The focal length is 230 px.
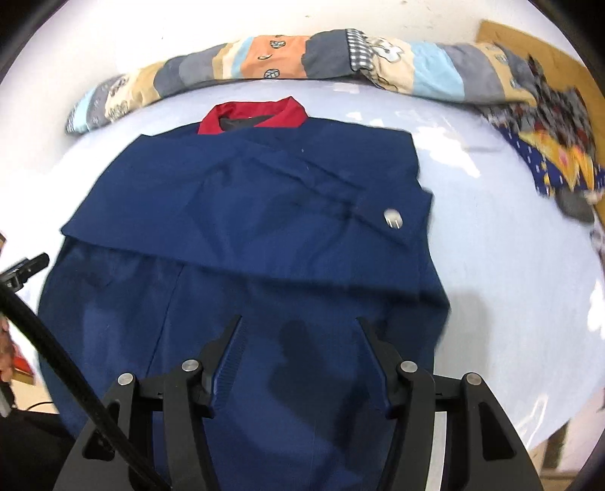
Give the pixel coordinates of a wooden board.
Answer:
(529, 42)

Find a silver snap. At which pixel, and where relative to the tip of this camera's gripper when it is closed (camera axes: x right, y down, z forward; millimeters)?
(393, 219), offset (82, -72, 59)

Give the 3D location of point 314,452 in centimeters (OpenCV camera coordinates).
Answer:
(1.1, 13.6, 12.2)

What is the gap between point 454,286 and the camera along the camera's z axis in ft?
0.569

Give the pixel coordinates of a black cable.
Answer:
(57, 359)

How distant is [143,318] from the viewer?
17.1 centimetres

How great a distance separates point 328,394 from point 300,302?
0.072 metres

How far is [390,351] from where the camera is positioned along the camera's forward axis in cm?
8.4

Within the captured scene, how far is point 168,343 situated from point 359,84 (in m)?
0.654

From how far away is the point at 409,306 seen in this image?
159mm

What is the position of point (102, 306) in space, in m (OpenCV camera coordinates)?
(-0.205, 0.049, 0.175)

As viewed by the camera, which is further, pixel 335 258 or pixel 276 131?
pixel 276 131

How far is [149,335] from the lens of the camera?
0.536 ft

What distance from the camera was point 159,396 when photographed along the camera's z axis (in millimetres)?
61

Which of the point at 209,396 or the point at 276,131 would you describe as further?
the point at 276,131

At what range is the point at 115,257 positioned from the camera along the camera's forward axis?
0.697 feet

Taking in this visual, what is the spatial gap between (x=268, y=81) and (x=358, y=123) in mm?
351

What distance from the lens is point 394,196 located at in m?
0.204

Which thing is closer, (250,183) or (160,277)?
(160,277)

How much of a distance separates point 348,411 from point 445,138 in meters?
0.419
